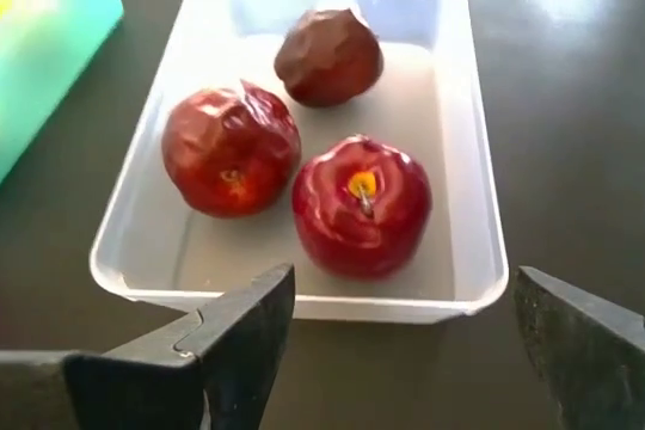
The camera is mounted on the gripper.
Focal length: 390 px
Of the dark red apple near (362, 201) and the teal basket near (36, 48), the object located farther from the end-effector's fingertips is the teal basket.
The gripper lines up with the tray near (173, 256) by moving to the left.
